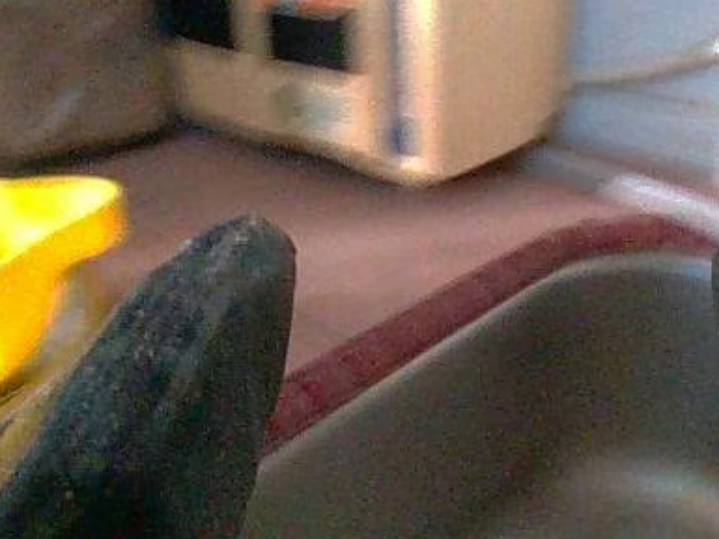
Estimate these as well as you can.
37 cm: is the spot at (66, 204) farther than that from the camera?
nope

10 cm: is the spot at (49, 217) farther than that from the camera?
yep

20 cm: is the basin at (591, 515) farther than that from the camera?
yep

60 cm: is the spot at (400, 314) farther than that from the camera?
nope

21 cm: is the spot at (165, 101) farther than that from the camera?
yep

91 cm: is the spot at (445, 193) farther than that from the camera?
nope

